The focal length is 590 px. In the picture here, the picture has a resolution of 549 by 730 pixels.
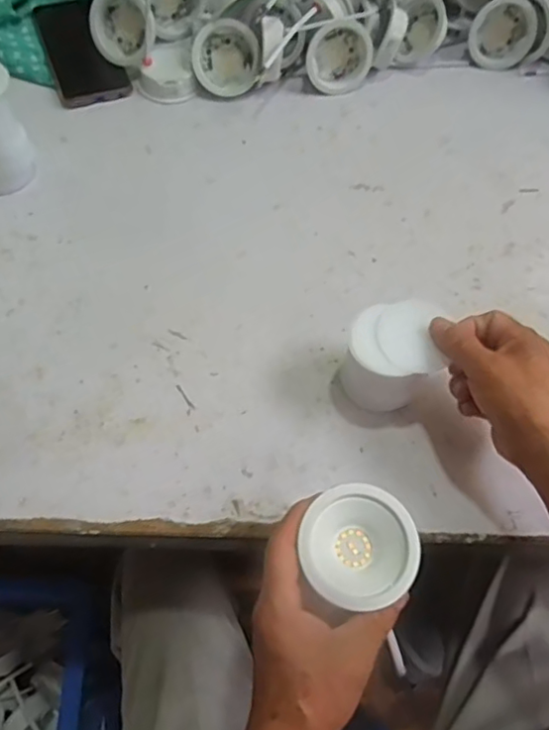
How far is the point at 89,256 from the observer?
1.764 feet

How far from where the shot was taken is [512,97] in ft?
2.172

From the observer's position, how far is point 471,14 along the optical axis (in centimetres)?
68.4

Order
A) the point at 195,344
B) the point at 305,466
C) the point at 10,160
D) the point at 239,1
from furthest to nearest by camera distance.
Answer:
the point at 239,1 > the point at 10,160 > the point at 195,344 > the point at 305,466

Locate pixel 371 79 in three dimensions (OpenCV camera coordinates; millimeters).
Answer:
(110, -324, 672)

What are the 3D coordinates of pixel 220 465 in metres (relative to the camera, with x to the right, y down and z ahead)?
(-0.041, 0.076, 0.448)

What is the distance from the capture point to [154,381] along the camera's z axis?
1.575 feet

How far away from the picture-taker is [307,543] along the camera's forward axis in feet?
1.159

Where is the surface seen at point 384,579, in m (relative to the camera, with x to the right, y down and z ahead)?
(0.065, 0.127, 0.349)

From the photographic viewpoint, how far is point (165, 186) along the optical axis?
0.578 meters

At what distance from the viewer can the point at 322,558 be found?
35.2 cm

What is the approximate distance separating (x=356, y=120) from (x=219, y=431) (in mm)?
384

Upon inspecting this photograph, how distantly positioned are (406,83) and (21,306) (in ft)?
1.581

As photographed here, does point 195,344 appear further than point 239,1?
No

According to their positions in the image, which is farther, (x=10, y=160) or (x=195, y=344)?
(x=10, y=160)

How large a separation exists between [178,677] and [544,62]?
0.757 m

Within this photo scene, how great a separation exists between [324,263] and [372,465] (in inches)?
7.64

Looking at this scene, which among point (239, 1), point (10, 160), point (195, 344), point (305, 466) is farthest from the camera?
point (239, 1)

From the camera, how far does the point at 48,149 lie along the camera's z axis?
59.8cm

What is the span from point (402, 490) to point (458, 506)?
0.137 ft

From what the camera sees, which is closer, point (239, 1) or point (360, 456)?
point (360, 456)

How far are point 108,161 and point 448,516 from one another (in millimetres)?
461

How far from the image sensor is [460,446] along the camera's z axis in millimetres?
455
